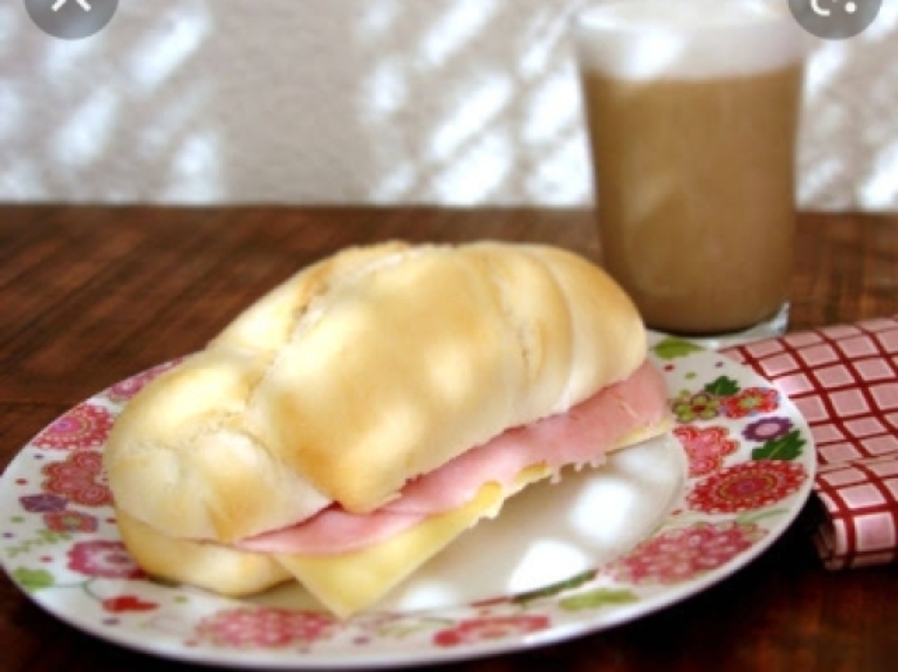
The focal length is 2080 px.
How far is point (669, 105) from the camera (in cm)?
63.0
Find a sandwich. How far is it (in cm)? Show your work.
Location: (378, 418)
Edge pixels: (117, 515), (639, 317)
Apparent size = √((639 − 117)² + (515 − 317)²) = 558 px
Real size ≈ 13.5 cm
Distance from the camera = focal length × real size / apparent size = 2080 × 13.5 / 558 = 50.3 cm
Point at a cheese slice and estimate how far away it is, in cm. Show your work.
Location: (393, 553)
Edge pixels: (312, 592), (550, 472)
Apparent size = √((550 − 312)² + (592 − 472)²) = 267 px
Real size ≈ 6.1 cm
Distance from the camera = focal length × real size / apparent size = 2080 × 6.1 / 267 = 47.5 cm
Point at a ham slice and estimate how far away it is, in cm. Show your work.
Location: (486, 467)
Edge pixels: (242, 547), (662, 396)
Apparent size = √((662 − 242)² + (547 − 396)²) = 446 px
Real size ≈ 11.2 cm
Distance from the camera = focal length × real size / apparent size = 2080 × 11.2 / 446 = 52.2 cm
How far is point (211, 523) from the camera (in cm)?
47.6
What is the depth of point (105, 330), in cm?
69.3
